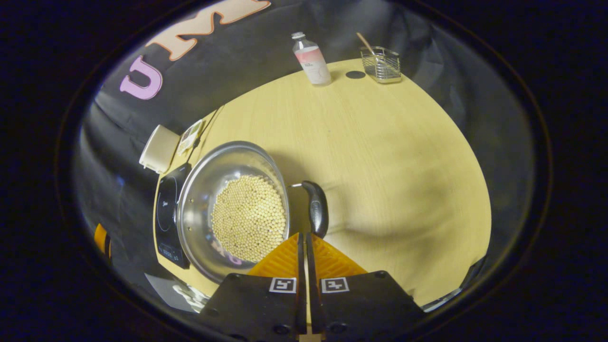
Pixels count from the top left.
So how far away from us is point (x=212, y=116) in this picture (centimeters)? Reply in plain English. About 51.4 cm.
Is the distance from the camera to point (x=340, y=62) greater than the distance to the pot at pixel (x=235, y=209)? Yes.
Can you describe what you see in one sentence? My gripper is over a light wooden table holding a metal pan full of small pale round beads or beans, with a bottle and a small wire basket near the far edge and a dark backdrop behind.
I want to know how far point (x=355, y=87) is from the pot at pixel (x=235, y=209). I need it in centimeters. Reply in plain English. Roughly 40.9 cm in a straight line.
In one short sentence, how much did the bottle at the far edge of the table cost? I can't tell its price from the photo.
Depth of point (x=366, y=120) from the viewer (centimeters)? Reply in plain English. It's roughly 25.0 cm from the lens.
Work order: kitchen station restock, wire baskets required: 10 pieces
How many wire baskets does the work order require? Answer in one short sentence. The work order requires 10 pieces.
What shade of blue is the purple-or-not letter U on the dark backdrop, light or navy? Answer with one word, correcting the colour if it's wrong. Purple
